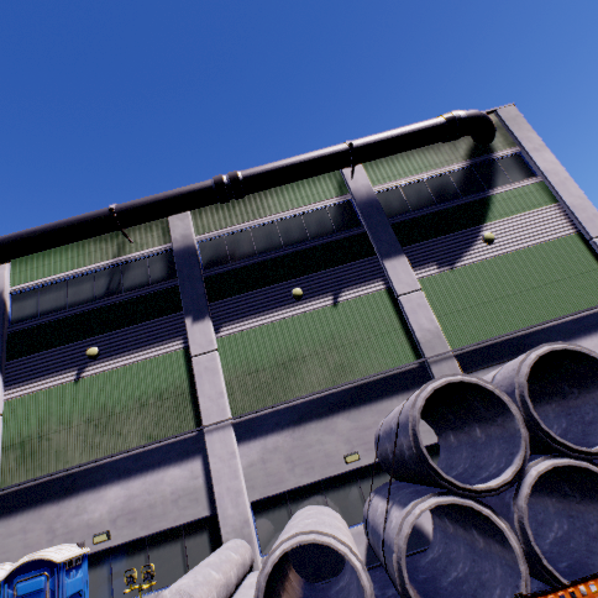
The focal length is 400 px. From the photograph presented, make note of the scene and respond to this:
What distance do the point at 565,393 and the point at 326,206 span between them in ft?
36.3

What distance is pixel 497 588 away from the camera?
720cm

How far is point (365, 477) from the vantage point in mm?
13166

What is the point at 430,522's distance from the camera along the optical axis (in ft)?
41.1

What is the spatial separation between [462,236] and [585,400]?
8.83 m

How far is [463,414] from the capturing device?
9.58m

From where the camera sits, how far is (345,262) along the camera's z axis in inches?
627

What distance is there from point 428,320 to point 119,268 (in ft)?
41.5

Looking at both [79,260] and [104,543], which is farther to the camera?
[79,260]

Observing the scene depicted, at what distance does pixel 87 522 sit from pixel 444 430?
11401mm

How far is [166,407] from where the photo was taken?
14.2 metres

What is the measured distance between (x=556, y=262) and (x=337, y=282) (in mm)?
8446

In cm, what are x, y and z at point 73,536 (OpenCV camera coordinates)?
(-709, 739, 1283)

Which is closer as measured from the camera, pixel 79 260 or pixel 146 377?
pixel 146 377

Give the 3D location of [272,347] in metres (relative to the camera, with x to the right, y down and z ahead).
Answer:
(-1.00, 1.75, 14.77)

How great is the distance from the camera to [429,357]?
555 inches

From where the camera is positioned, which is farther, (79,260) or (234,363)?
(79,260)

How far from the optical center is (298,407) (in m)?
13.9

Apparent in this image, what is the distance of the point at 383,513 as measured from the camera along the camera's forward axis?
28.6 feet

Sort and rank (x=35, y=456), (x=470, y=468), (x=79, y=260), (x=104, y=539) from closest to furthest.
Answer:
(x=470, y=468)
(x=104, y=539)
(x=35, y=456)
(x=79, y=260)

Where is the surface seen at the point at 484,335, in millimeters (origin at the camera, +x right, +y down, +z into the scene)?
(6670, 1251, 14548)

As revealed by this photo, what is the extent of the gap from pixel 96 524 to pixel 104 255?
993cm

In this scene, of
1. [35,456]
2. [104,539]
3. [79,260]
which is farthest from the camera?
[79,260]
